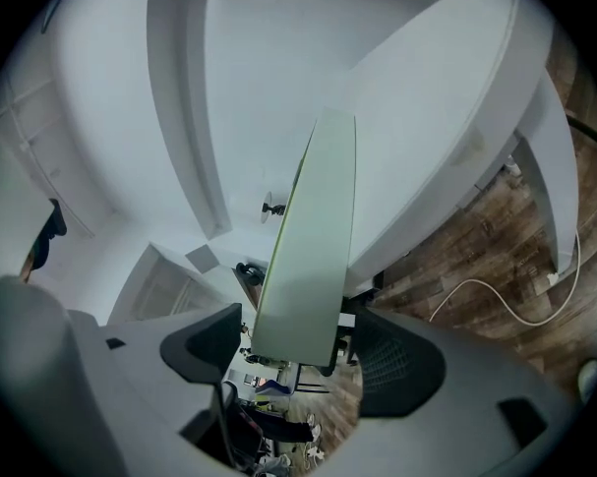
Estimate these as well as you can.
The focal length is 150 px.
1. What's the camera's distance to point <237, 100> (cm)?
40.7
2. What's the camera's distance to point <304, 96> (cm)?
37.8
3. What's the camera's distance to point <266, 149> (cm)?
54.8
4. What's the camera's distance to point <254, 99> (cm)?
40.0
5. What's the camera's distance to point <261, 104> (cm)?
41.4
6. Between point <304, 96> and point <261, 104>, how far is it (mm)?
159
